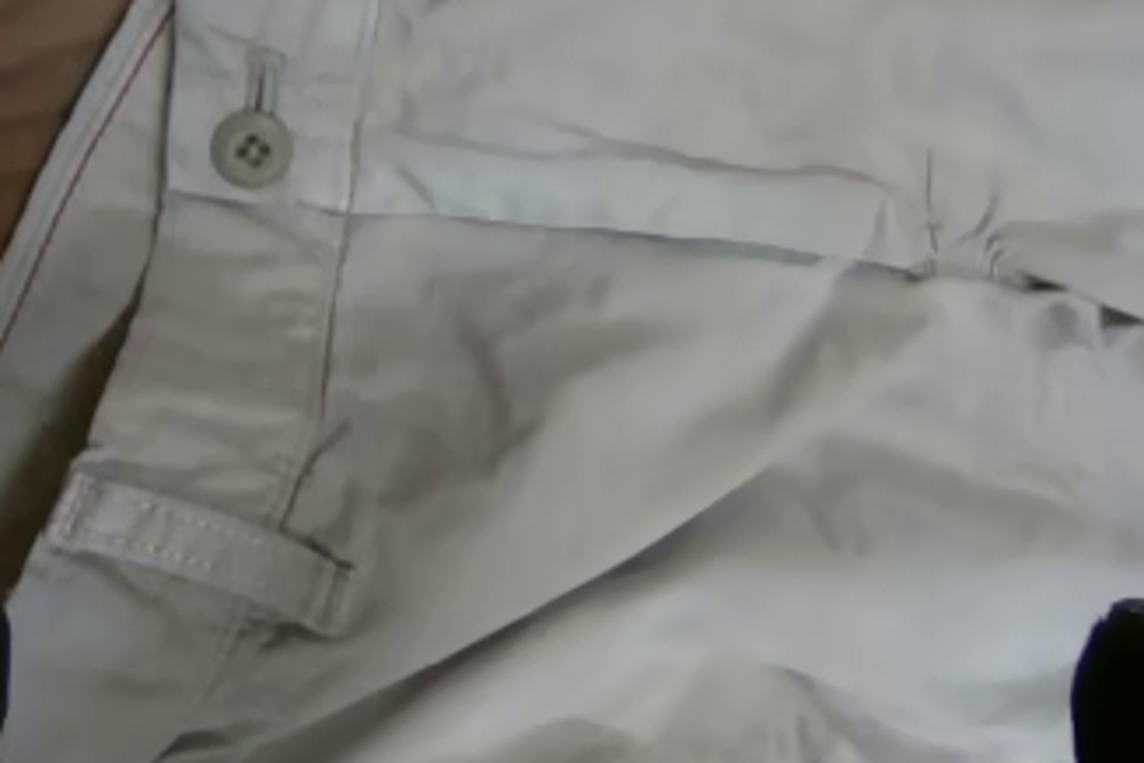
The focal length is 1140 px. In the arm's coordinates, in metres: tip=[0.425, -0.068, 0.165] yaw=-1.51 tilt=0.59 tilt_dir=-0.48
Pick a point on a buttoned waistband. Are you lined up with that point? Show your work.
Buttoned waistband: pixel (250, 148)
Going straight down, the gripper lands at: (299, 412)
Offset right in the picture ≈ -0.012 m
Offset up in the picture ≈ 0.059 m
Picture right, in the arm's axes = (cos(yaw), sin(yaw)) = (cos(-1.51), sin(-1.51)) = (0.061, -0.998)
Picture up, in the arm's axes = (-sin(yaw), cos(yaw)) = (0.998, 0.061)
Move = offset right · picture right + offset up · picture up = -0.012 · (0.061, -0.998) + 0.059 · (0.998, 0.061) = (0.058, 0.016) m
Target = tip + move = (0.425, -0.068) + (0.058, 0.016) = (0.483, -0.052) m
Distance to move = √(0.058² + 0.016²) = 0.060 m
Lined up (within 0.02 m)? 0.060 ≥ 0.02, so no
